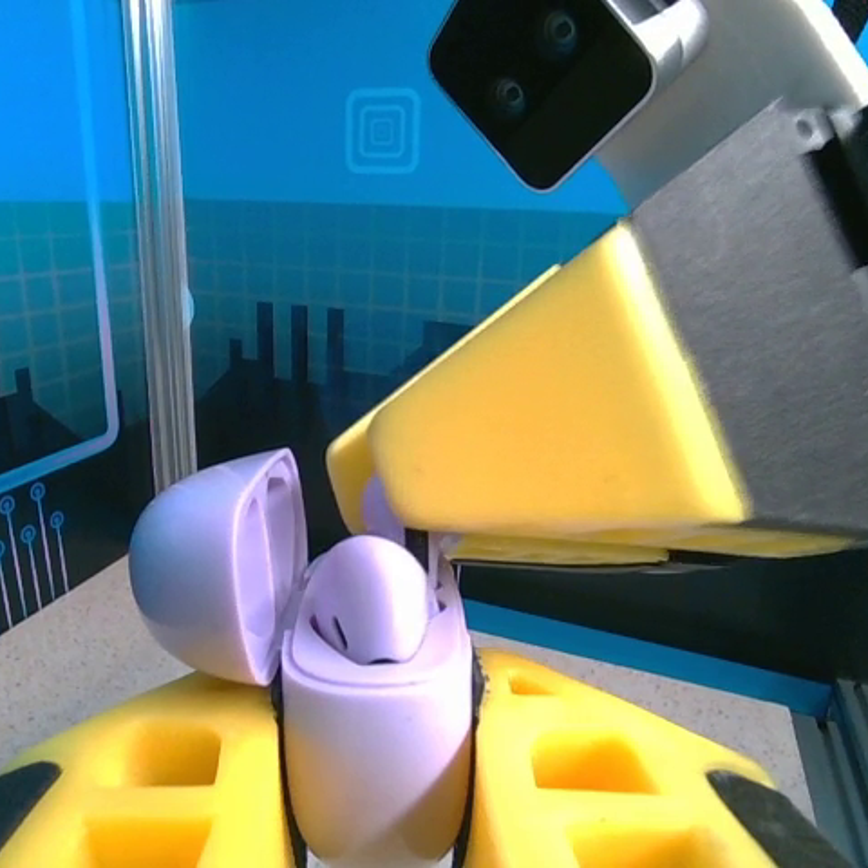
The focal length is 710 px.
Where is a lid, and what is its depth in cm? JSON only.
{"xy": [217, 563], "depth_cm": 6.9}
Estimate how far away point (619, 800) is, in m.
0.061
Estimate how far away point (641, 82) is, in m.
0.123
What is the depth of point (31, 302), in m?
0.665
